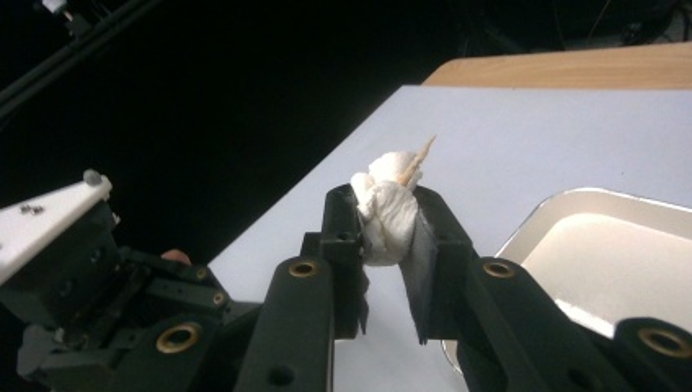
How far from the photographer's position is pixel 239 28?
0.953 m

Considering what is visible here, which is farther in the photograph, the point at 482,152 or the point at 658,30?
the point at 658,30

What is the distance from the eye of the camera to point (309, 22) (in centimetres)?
102.5

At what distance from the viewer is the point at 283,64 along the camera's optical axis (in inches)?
40.40

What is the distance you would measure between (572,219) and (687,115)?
117 millimetres

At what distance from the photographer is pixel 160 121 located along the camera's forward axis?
0.942 meters

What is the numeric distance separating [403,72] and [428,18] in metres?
0.197

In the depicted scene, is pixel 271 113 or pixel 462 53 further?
pixel 462 53

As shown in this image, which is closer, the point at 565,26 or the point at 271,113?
the point at 271,113

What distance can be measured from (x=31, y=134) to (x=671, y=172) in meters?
1.160

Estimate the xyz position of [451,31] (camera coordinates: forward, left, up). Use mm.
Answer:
(1256, -376, 582)

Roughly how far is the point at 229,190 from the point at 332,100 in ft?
1.388

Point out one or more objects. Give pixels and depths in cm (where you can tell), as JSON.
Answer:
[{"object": "marshmallow", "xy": [387, 218], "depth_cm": 9.4}, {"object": "skewer", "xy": [421, 157]}, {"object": "tray", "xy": [572, 203], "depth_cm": 24.0}]

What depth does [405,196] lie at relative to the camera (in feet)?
0.309

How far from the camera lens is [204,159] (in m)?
1.014

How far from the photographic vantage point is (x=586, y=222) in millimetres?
235

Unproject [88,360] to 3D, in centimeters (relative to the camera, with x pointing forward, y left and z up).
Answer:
(15.5, 11.3, -7.2)

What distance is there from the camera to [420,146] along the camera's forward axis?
1.352 ft
